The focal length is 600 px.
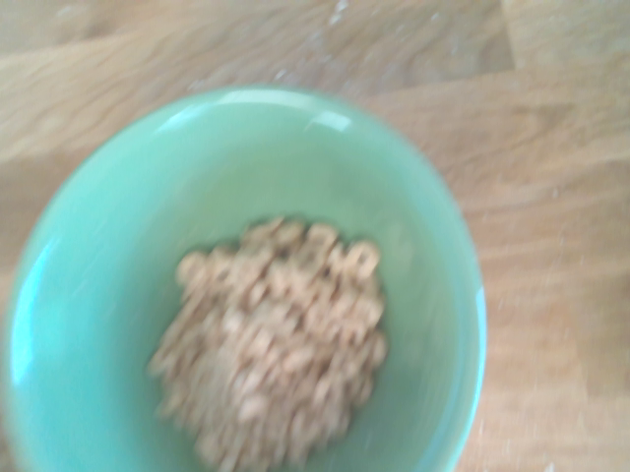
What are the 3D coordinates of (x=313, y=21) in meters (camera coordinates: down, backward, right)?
(-0.101, -0.288, -0.002)

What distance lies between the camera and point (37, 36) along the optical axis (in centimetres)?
28.9

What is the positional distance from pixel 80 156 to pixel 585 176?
234 millimetres

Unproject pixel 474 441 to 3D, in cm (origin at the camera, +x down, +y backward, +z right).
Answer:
(9.1, -26.1, 6.9)

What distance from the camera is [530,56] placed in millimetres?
284

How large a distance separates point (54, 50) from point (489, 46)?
207mm

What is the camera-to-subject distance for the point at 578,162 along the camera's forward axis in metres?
0.276

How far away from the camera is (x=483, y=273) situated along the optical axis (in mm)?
269

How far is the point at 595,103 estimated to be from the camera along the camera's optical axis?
280mm

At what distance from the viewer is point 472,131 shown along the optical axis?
0.915 ft

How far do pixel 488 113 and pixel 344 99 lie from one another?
68 mm

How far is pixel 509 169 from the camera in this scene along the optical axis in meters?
0.276

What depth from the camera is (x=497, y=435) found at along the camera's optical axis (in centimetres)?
26.0

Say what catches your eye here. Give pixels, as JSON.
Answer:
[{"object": "cereal", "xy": [270, 345]}, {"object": "green bowl", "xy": [109, 256]}]

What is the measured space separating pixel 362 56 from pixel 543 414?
18.2 cm
